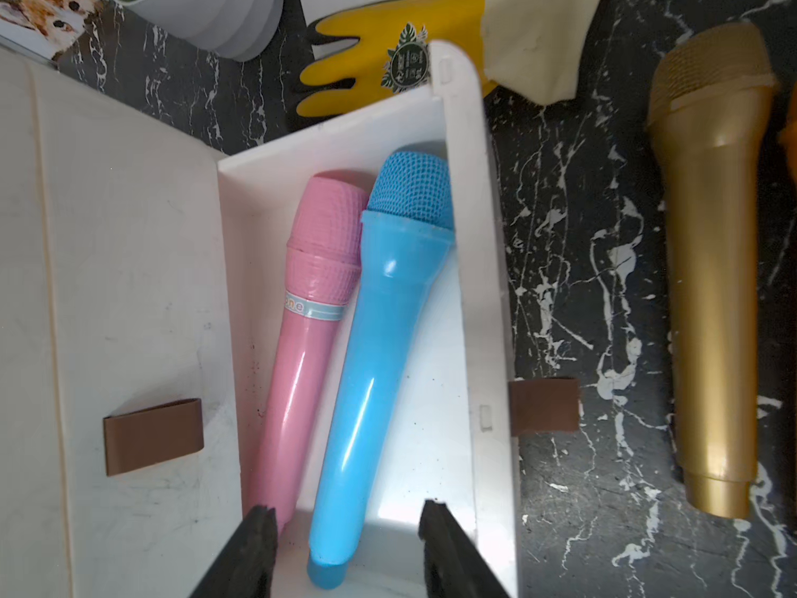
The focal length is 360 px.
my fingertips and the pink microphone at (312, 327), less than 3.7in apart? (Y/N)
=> N
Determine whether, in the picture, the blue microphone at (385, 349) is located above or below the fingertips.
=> above
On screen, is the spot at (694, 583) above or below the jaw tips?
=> below
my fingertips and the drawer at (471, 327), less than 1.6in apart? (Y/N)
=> N
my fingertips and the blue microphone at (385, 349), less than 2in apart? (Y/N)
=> N
